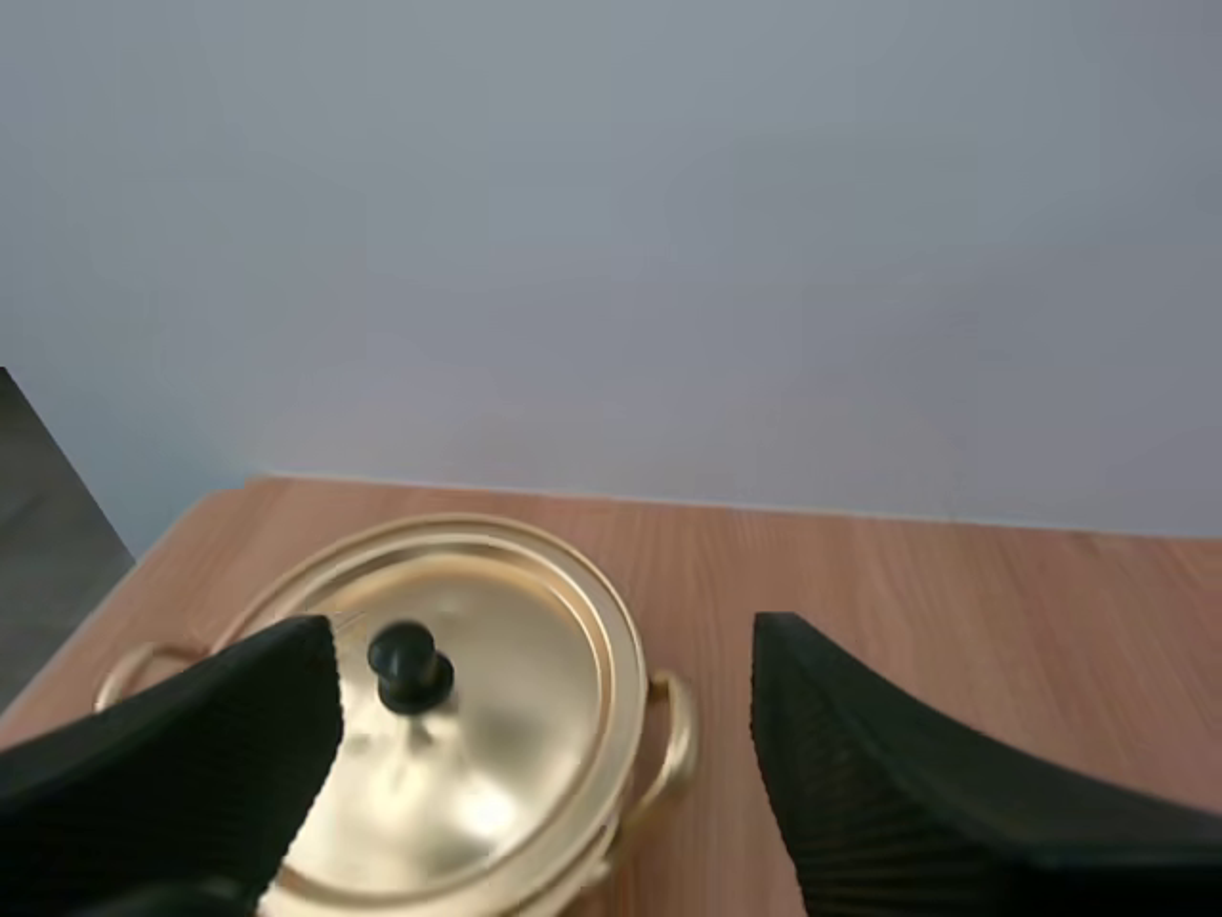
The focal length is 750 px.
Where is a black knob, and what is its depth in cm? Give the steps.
Pixel: (411, 665)
Opposite edges: (388, 625), (430, 709)
Size in pixels = √((430 − 388)² + (709 − 625)²) = 94 px
Actual size ≈ 3.3 cm
Depth = focal length × actual size ÷ size in pixels = 750 × 3.3 ÷ 94 = 26.3 cm
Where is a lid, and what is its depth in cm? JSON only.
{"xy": [506, 747], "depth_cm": 25.1}
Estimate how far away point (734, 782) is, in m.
0.321
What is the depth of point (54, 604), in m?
1.364
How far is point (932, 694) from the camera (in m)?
0.354
